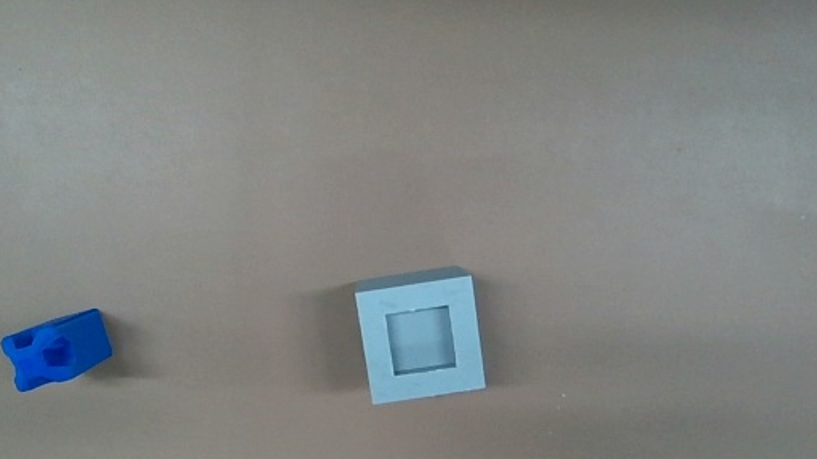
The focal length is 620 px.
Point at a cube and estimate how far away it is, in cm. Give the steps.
Location: (416, 319)
Endpoints: (363, 343), (477, 326)
Span in pixels = sqrt((477 - 363)**2 + (343 - 326)**2) = 115 px
Actual span ~ 8.9 cm
Depth = focal length * actual span / span in pixels = 620 * 8.9 / 115 = 48.0 cm
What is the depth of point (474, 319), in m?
0.478
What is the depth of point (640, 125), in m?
0.535
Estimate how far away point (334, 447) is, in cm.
57.3
